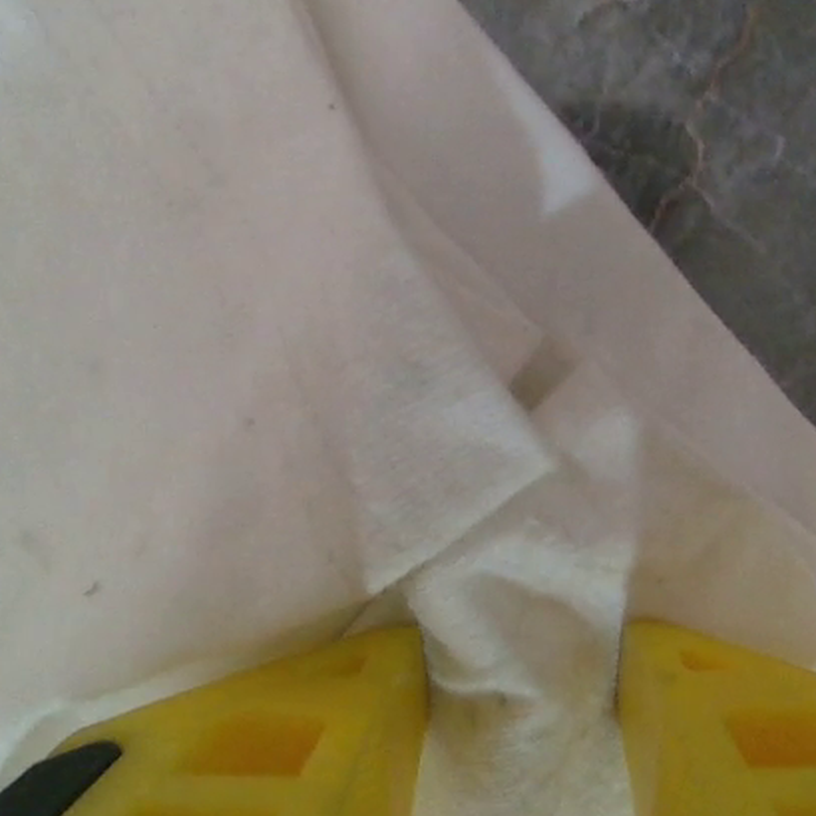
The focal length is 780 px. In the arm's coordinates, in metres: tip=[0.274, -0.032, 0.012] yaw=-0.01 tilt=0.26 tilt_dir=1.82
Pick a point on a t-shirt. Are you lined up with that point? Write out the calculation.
T-shirt: pixel (532, 649)
Where the gripper would land: (522, 656)
Gap right in the picture ≈ 0.002 m
Gap up in the picture ≈ 0.005 m
Picture right, in the arm's axes = (cos(yaw), sin(yaw)) = (cos(-0.01), sin(-0.01)) = (1.000, -0.010)
Picture up, in the arm's axes = (-sin(yaw), cos(yaw)) = (0.010, 1.000)
Move = gap right × picture right + gap up × picture up = 0.002 × (1.000, -0.010) + 0.005 × (0.010, 1.000) = (0.002, 0.005) m
Goal = tip + move = (0.274, -0.032) + (0.002, 0.005) = (0.276, -0.027) m
Distance to move = √(0.002² + 0.005²) = 0.005 m
Lined up (within 0.02 m)? 0.005 < 0.02, so yes
